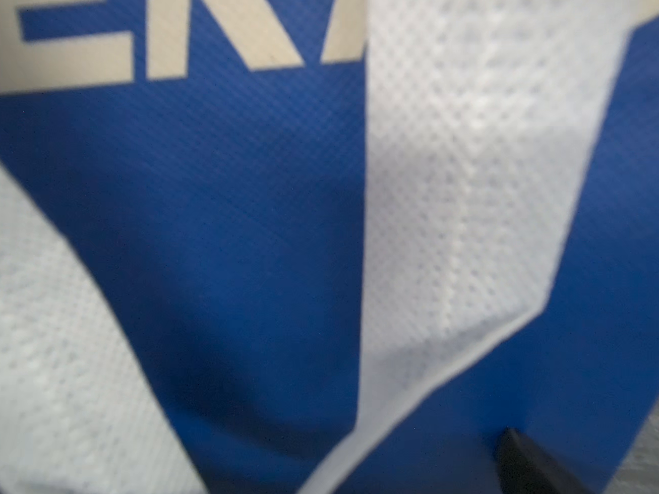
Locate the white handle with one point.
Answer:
(23, 331)

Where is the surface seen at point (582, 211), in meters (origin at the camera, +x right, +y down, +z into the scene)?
(0.045, -0.006, 0.061)

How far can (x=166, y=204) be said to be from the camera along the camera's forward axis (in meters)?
0.07

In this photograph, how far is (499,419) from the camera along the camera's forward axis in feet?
0.28

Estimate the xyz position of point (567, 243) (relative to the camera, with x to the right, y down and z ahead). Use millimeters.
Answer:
(45, 0, 64)

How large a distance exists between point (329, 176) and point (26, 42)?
2.05 inches

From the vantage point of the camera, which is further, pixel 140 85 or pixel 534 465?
pixel 534 465

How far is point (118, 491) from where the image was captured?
6.2cm

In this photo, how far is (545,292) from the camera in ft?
0.22

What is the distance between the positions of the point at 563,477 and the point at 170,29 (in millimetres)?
113

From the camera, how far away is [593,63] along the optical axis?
51 mm

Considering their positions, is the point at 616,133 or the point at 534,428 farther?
the point at 534,428

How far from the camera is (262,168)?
0.204 feet

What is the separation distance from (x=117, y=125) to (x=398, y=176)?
50 millimetres

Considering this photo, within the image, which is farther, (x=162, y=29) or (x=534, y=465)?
(x=534, y=465)

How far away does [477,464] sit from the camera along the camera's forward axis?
95 millimetres

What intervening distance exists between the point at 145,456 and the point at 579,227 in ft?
0.30

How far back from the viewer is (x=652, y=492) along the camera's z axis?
144 millimetres
